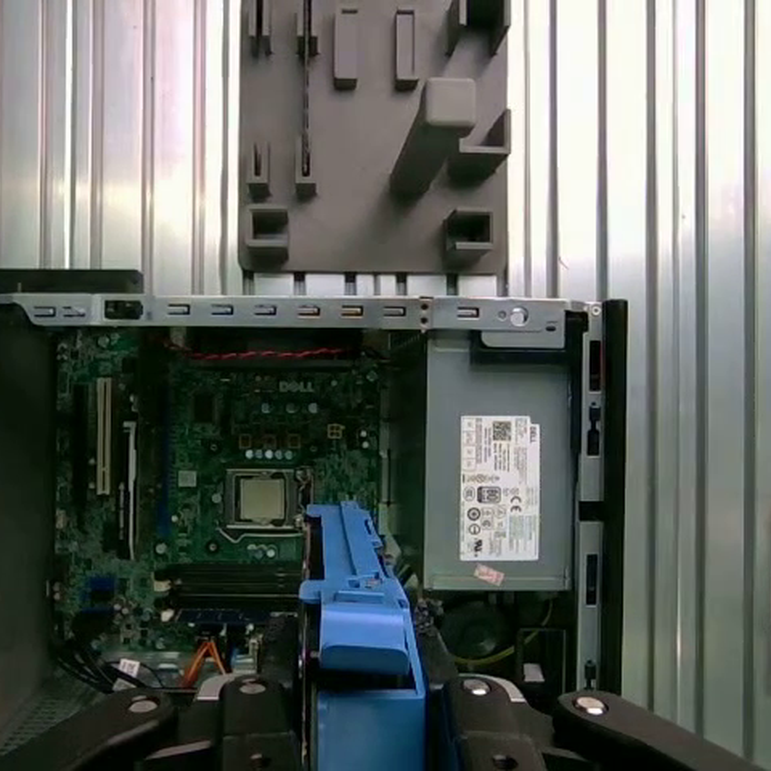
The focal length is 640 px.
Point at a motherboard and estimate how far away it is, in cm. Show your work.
Location: (193, 456)
Edge pixels: (56, 492), (377, 496)
Size in the image = √((377 − 56)² + (496 − 492)²) = 321 px
True size ≈ 24.1 cm
Depth = focal length × true size / size in the image = 640 × 24.1 / 321 = 48.0 cm
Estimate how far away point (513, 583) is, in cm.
33.9
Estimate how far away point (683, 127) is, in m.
0.500
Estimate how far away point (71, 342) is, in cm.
47.5
